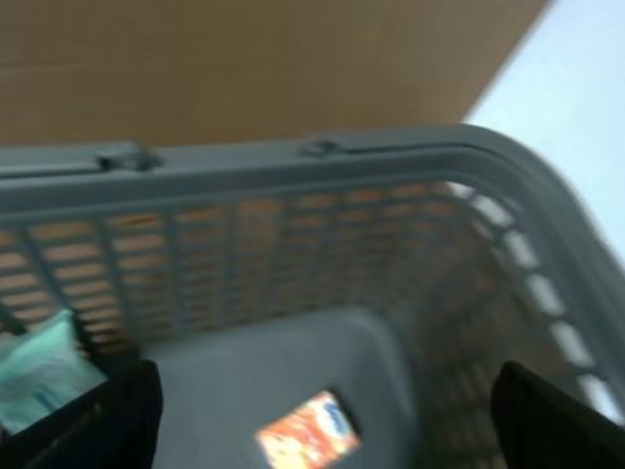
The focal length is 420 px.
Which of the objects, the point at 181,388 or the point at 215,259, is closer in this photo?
the point at 215,259

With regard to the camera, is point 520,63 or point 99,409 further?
point 520,63

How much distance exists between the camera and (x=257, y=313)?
1.308ft

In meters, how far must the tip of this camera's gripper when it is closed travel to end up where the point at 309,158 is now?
0.165

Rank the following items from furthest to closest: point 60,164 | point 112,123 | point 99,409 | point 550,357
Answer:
point 112,123
point 550,357
point 60,164
point 99,409

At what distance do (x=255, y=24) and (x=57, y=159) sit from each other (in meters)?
0.205

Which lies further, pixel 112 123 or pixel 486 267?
pixel 112 123

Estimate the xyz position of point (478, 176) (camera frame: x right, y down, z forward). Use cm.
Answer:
(11.1, -3.9, 27.9)

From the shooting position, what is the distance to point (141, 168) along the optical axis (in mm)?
214

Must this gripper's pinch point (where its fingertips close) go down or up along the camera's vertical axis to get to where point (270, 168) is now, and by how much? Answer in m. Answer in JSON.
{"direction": "up", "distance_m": 0.070}

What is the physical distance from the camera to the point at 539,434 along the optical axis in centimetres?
7.5

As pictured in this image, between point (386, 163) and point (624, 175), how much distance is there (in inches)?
11.81

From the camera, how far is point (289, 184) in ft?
0.825

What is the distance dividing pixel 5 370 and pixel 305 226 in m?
0.217

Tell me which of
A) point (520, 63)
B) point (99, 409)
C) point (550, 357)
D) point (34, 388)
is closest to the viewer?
point (99, 409)

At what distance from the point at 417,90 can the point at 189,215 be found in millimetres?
324

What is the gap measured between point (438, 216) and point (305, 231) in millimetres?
102

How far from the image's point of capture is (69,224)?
225mm

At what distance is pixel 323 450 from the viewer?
1.219 ft

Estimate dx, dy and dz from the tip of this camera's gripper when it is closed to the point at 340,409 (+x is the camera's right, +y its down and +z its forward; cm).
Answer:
(2.5, 13.3, 30.5)

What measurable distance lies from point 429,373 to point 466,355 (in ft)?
0.205

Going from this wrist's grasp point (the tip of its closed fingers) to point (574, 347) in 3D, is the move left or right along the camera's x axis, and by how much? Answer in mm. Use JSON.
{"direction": "right", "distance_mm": 157}

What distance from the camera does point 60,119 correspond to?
1.134 feet

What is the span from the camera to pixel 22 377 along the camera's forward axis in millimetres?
287

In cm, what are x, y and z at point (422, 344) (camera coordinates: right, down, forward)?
(10.5, 10.5, 40.0)

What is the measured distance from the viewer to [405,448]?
1.321 feet

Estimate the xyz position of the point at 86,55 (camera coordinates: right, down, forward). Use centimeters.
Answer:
(-16.5, -13.1, 31.1)
